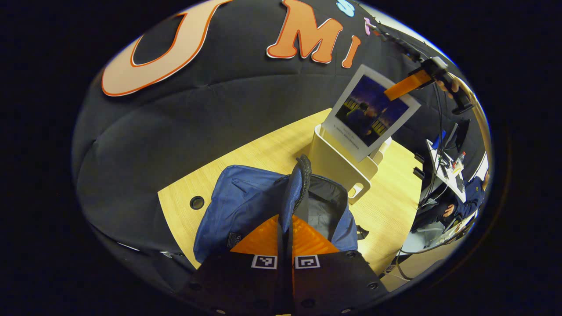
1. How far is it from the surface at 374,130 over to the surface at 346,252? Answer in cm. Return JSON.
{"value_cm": 26.0}
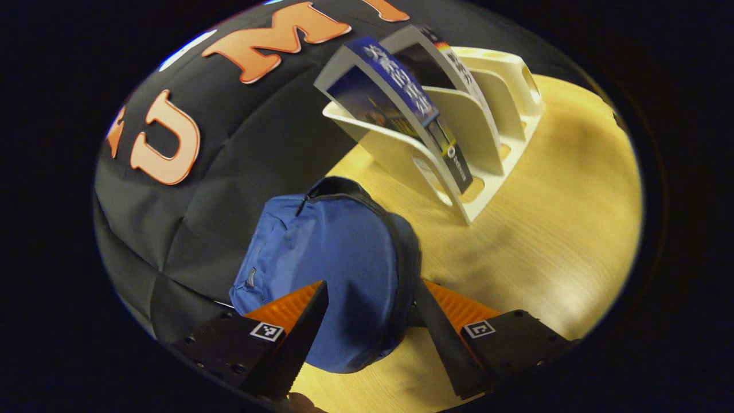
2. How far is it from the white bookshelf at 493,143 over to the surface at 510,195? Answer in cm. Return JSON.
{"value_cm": 8.2}
